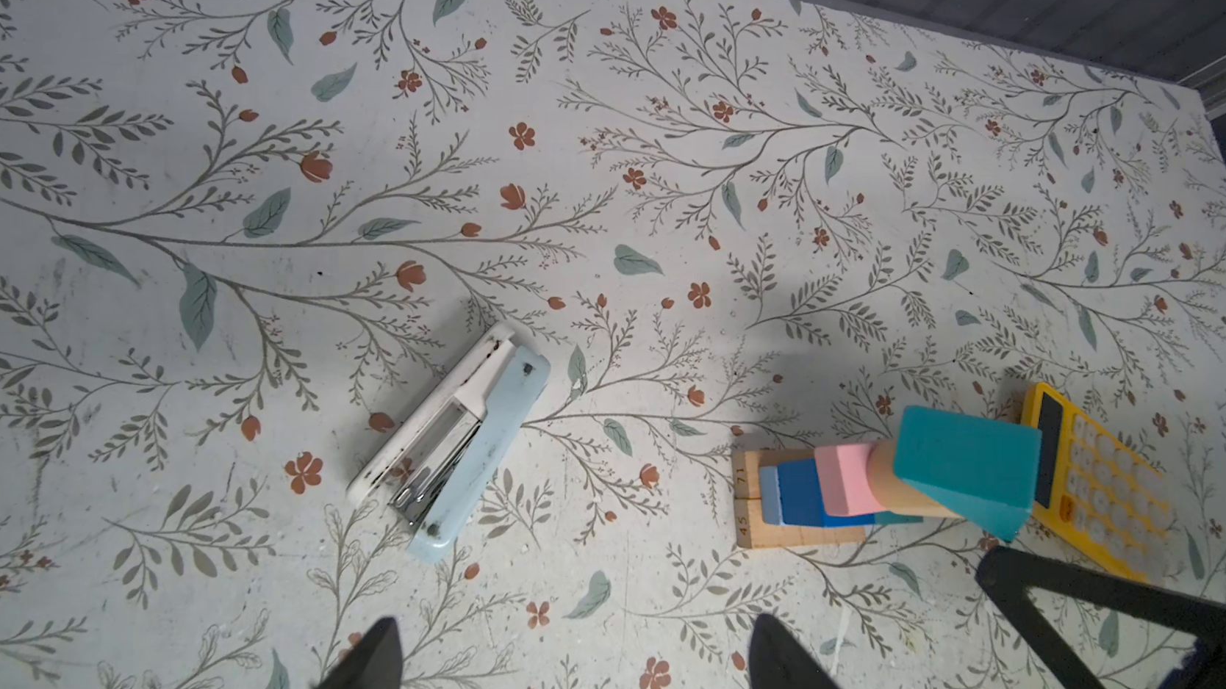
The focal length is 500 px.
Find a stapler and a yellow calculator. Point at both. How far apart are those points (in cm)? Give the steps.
Stapler: pixel (429, 473), depth ≈ 22.2 cm
Yellow calculator: pixel (1100, 497), depth ≈ 33.6 cm
Offset across the image ≈ 42.5 cm
Depth offset = 33.6 - 22.2 = 11.4 cm
Distance = sqrt(offset across the image^2 + depth offset^2) = sqrt(42.5^2 + 11.4^2) = 44.0 cm
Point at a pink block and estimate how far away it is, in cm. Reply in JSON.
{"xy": [841, 460], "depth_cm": 22.2}
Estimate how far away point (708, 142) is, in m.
0.34
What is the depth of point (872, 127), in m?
0.38
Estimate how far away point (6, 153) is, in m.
0.23
